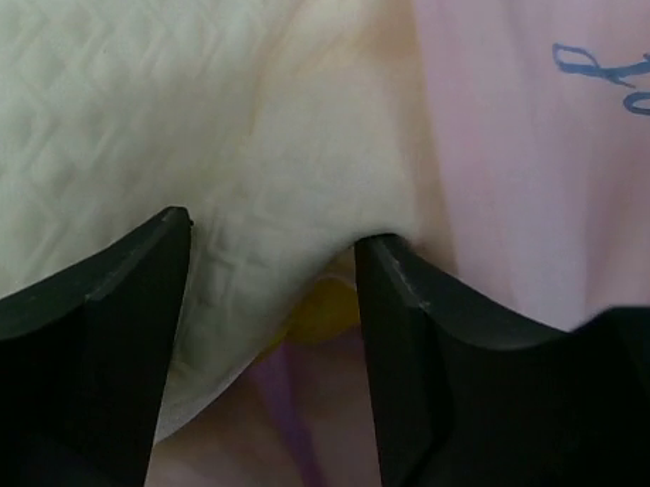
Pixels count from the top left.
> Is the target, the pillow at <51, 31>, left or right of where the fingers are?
Left.
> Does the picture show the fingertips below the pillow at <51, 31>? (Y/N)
Y.
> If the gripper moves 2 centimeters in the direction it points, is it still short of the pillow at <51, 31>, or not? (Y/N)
Y.
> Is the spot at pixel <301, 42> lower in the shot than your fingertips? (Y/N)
N.
